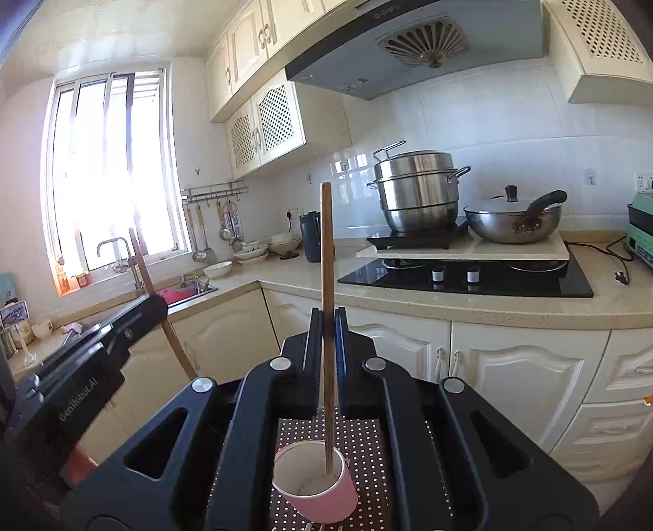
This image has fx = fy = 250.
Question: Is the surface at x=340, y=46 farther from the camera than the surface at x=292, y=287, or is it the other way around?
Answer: The surface at x=292, y=287.

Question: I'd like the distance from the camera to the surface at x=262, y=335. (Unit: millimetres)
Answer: Roughly 1087 mm.

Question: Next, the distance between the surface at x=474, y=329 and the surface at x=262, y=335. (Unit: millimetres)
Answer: Roughly 904 mm.

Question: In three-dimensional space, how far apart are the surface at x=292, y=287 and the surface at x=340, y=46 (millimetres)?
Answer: Roughly 841 mm.

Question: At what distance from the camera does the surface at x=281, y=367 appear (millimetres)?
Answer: Roughly 77 mm.

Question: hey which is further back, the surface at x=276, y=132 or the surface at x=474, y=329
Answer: The surface at x=276, y=132.

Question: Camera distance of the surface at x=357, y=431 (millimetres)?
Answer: Roughly 332 mm.

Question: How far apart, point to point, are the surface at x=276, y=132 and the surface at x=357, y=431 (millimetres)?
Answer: Roughly 1252 mm.

